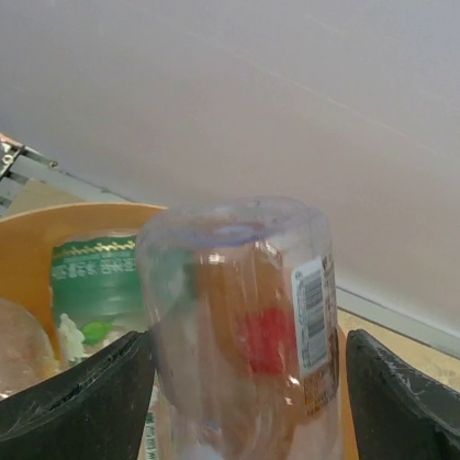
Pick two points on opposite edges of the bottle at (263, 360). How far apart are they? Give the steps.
Actual span: about 5.0 cm
Endpoints: (157, 368), (337, 355)
Apparent span = sqrt((337 - 157)^2 + (368 - 355)^2) = 180 px
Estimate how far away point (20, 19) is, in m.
0.323
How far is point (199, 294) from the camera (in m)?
0.119
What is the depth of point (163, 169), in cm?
43.1
